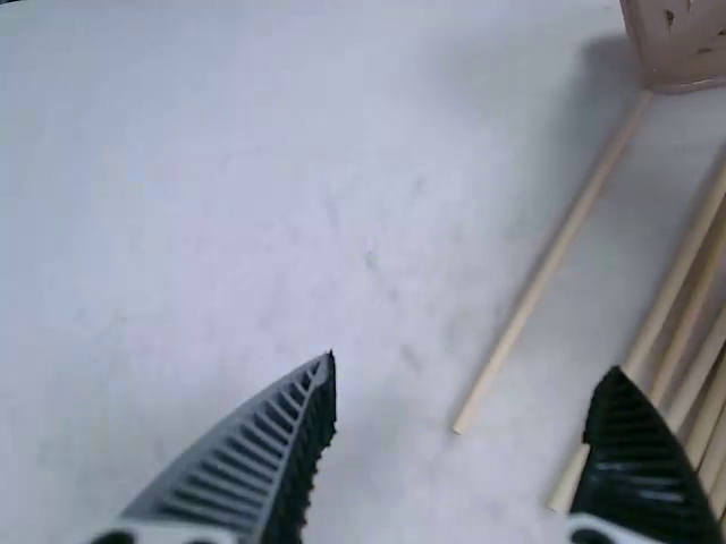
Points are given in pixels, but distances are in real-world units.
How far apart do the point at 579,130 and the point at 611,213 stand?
5.3cm

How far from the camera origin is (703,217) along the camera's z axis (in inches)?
8.58

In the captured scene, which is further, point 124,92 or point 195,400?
point 124,92

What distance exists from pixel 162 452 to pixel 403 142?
19.3 cm

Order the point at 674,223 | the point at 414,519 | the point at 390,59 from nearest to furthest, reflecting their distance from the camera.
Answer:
the point at 414,519 → the point at 674,223 → the point at 390,59

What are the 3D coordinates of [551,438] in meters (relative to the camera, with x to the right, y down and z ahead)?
(0.069, 0.061, 0.189)

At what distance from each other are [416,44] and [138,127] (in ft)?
0.613

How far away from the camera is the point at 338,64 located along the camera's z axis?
327 mm

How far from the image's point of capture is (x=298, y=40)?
1.147 ft

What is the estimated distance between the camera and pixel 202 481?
8.2 cm

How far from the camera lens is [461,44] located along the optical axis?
0.311 m

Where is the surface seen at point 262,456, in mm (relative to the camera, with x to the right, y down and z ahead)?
(-18, 32, 88)

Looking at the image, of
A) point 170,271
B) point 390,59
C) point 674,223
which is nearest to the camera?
point 674,223

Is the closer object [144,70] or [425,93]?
[425,93]

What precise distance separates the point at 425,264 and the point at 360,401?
0.230ft

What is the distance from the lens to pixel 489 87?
0.940 feet

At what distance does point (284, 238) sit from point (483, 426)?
0.134 m

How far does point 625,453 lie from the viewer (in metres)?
0.089

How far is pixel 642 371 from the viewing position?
19.3cm

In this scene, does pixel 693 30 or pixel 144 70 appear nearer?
pixel 693 30

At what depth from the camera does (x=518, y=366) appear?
0.671 feet

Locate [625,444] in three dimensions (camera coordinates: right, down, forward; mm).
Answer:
(46, 30, 91)
